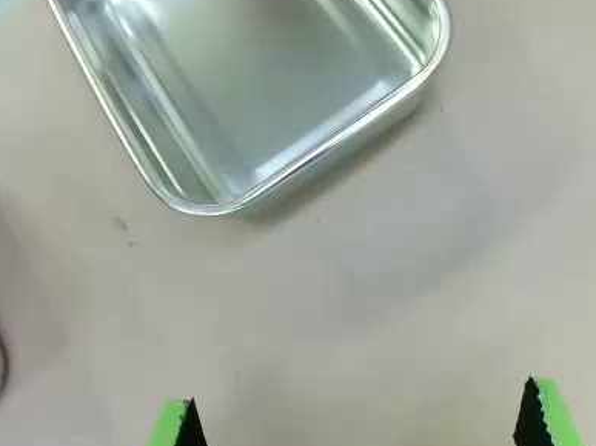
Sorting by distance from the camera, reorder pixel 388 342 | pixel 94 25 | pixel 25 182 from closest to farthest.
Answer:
1. pixel 388 342
2. pixel 94 25
3. pixel 25 182

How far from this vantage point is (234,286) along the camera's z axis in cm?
24.8

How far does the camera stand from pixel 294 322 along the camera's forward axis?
0.787ft

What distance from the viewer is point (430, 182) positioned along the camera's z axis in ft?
0.77

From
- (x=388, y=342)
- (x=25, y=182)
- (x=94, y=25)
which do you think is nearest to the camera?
(x=388, y=342)

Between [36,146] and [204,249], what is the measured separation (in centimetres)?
11.7

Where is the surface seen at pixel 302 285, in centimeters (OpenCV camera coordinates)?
(0.2, 2.7, 24.1)

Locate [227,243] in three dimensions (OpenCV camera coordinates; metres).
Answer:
(-0.032, 0.009, 0.251)

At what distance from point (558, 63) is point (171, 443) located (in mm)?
224

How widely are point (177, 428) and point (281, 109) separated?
0.16 m

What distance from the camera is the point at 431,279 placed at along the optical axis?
230 mm

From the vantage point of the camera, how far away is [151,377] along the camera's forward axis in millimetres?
250

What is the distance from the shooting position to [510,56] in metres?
0.24

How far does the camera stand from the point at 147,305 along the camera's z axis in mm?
255

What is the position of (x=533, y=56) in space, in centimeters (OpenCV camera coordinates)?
(10.7, -7.8, 23.3)

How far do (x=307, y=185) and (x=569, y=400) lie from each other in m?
0.15

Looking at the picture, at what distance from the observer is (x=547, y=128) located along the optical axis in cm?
22.8

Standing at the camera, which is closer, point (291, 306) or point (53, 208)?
point (291, 306)

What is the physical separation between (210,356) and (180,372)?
0.056 feet

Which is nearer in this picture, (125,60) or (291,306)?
(291,306)

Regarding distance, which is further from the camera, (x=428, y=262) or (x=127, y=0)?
(x=127, y=0)

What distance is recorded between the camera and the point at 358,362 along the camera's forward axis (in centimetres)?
23.2

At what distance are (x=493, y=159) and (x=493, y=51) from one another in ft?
0.17
